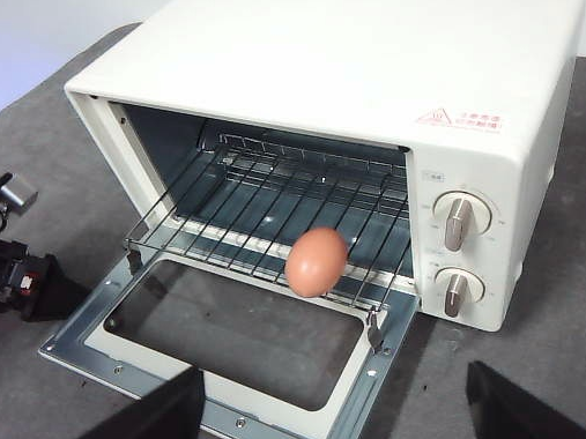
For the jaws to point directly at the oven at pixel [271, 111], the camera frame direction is up.
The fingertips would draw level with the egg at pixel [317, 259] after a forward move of 11 inches.
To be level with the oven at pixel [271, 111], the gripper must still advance 10 inches.
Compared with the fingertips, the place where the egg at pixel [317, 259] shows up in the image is higher.
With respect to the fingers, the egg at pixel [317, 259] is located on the left.
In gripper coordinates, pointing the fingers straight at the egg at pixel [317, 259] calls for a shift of 1 inch left and 3 inches down.
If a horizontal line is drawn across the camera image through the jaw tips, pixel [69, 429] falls below it.
